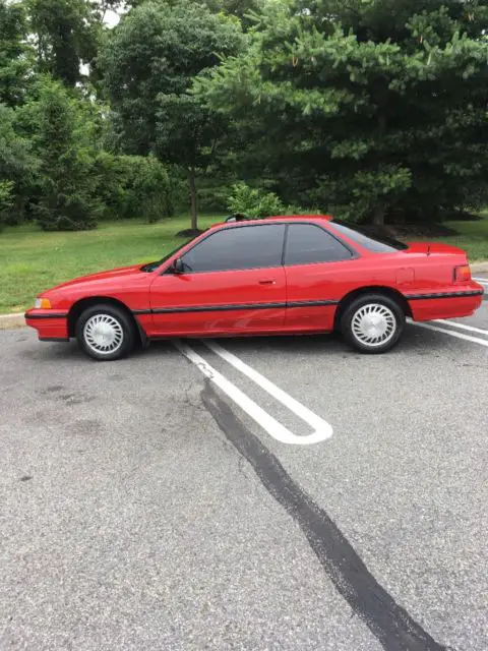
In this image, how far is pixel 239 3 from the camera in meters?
41.6

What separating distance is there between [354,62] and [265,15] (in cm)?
315

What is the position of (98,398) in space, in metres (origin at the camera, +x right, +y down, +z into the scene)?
(-1.21, 0.60, 4.46)

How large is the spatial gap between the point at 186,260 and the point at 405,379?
7.88ft

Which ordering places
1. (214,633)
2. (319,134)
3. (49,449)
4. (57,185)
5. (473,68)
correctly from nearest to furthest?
1. (214,633)
2. (49,449)
3. (473,68)
4. (319,134)
5. (57,185)

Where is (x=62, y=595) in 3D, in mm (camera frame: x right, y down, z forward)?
(-744, 1106, 2205)

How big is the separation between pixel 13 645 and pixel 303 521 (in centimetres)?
132

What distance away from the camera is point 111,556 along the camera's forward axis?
2.43m

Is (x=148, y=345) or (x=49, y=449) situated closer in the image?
(x=49, y=449)

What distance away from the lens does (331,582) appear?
2203 mm

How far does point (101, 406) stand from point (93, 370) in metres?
1.01

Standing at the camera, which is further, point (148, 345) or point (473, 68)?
point (473, 68)

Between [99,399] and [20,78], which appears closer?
[99,399]

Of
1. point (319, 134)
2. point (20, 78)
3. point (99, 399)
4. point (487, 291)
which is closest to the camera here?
point (99, 399)

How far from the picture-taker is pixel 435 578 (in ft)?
7.28

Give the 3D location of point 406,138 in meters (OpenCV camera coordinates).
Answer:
(3.79, -4.36, 12.57)

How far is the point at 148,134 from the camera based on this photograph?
692 inches

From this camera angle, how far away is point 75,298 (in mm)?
5406

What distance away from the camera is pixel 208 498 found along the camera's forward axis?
112 inches

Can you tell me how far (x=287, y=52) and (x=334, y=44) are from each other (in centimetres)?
182

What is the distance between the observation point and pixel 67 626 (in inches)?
80.8

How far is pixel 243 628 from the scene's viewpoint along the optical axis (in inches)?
78.8

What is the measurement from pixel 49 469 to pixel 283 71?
444 inches
